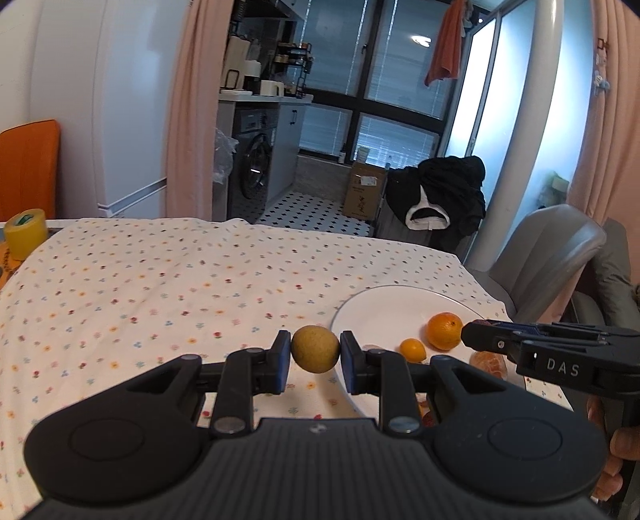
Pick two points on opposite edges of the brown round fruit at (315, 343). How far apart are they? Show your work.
Physical size: about 2.3 cm
Edge pixels: (311, 372), (319, 326)
Size in pixels = sqrt((319 - 311)^2 + (372 - 326)^2) = 47 px
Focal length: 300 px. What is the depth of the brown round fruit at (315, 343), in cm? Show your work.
Distance from the camera = focal length * physical size / size in pixels = 300 * 2.3 / 47 = 14.7 cm
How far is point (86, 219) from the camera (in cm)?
39.6
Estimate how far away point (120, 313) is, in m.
0.26
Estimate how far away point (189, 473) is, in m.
0.04
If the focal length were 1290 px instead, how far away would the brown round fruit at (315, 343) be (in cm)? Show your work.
Distance from the camera = focal length * physical size / size in pixels = 1290 * 2.3 / 47 = 63.1 cm
